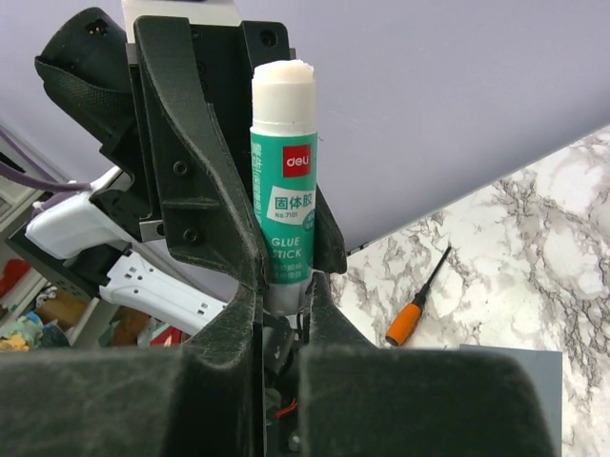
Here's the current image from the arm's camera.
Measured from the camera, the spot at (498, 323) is 46.5 cm away.
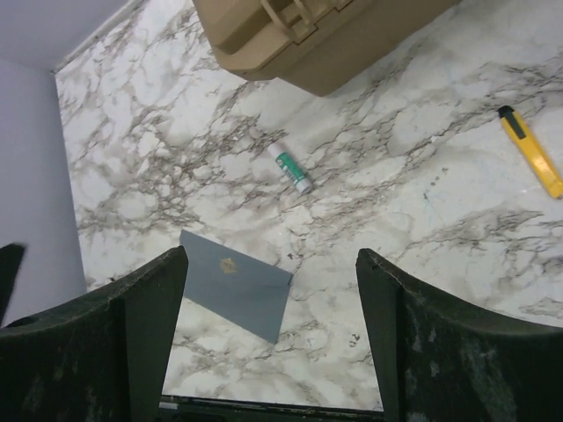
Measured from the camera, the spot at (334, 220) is 45.0 cm away.
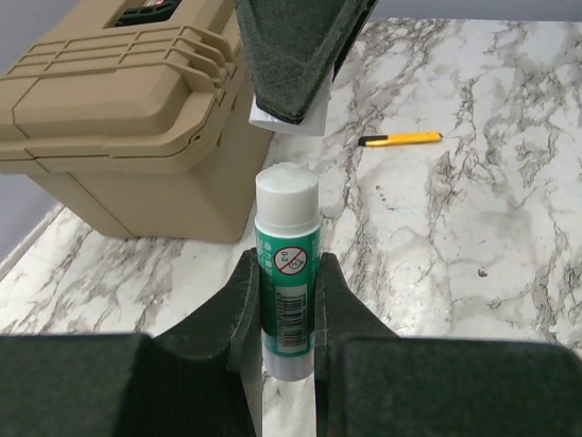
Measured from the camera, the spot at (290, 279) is 12.2 cm away.
